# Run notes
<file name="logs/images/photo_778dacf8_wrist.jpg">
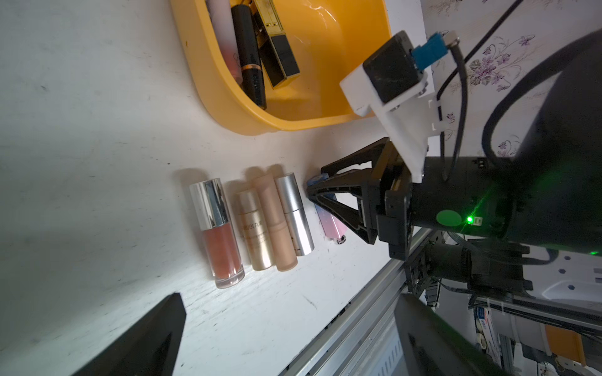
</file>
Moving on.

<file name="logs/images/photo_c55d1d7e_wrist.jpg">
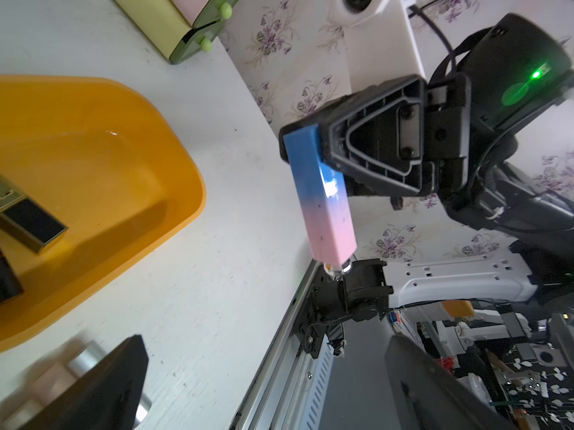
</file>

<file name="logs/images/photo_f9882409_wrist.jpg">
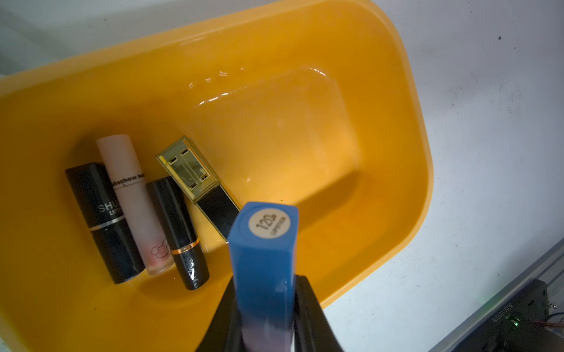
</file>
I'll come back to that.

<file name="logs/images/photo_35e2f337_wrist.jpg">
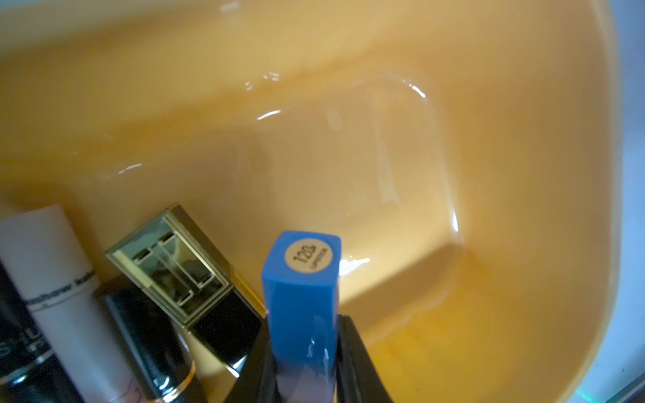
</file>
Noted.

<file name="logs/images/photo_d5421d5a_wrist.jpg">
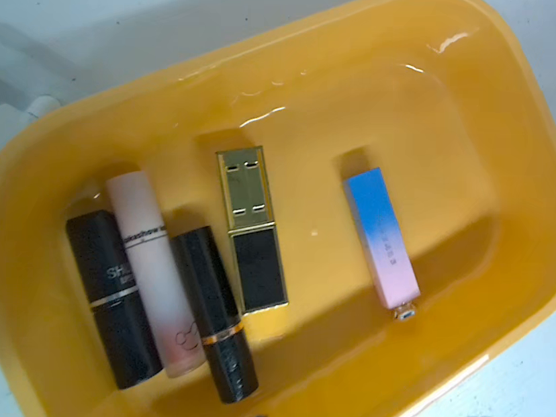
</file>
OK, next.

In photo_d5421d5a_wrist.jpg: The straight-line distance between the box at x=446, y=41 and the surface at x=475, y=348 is 6.0 inches.
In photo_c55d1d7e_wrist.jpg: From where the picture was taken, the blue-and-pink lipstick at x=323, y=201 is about 4.8 inches away.
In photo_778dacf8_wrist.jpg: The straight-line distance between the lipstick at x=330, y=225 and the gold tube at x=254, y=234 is 3.6 inches.
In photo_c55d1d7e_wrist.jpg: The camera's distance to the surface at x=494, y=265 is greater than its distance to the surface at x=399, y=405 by 11.8 inches.
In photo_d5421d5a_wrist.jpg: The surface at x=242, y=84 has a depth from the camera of 8.7 inches.
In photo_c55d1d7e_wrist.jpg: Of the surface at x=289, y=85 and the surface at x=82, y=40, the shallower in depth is the surface at x=82, y=40.
